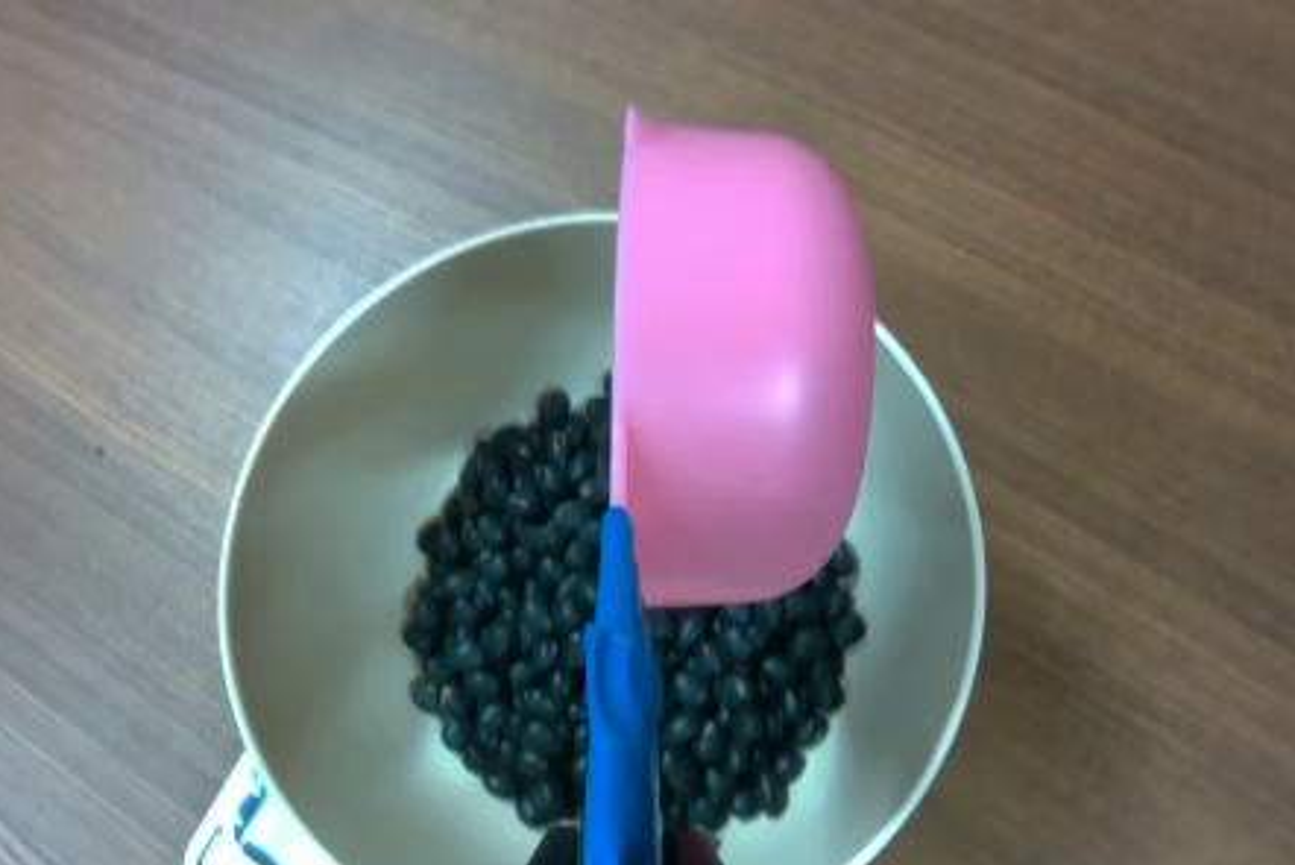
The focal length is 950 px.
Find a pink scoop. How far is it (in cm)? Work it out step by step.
Pixel: (742, 259)
Edge pixels: (617, 356), (871, 363)
Apparent span = sqrt((871 - 617)^2 + (363 - 356)^2) = 254 px
True span: about 3.6 cm
Distance = focal length * true span / apparent span = 950 * 3.6 / 254 = 13.5 cm
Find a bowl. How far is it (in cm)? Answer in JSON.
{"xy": [481, 326], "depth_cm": 24.6}
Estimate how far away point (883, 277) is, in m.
0.321
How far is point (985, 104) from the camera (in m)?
0.330
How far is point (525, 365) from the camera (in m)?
0.264
